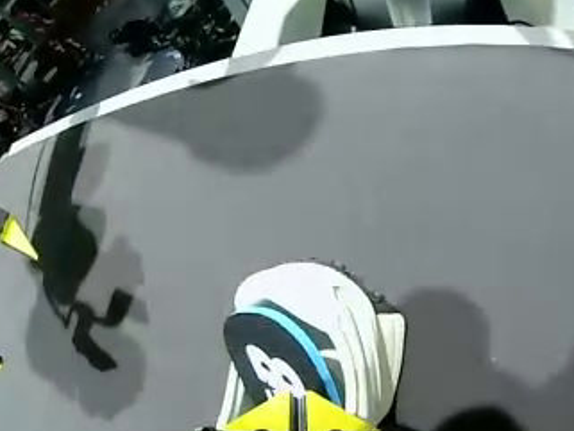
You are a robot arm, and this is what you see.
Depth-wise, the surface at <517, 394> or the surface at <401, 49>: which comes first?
The surface at <517, 394>.

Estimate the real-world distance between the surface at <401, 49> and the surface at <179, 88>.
Approximately 285 millimeters.

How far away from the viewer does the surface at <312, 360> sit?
Approximately 154 millimeters.

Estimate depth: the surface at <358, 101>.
Approximately 350 millimeters.

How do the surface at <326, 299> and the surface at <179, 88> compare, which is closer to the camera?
The surface at <326, 299>.

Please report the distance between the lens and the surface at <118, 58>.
Approximately 2170 millimeters.

